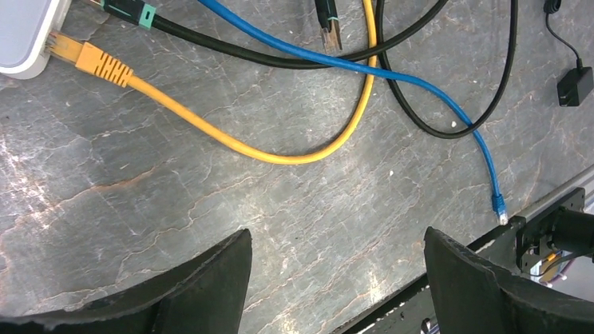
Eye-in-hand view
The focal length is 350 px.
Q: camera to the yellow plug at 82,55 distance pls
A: Maybe 16.5 cm.
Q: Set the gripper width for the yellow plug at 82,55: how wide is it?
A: About 1.3 cm across.
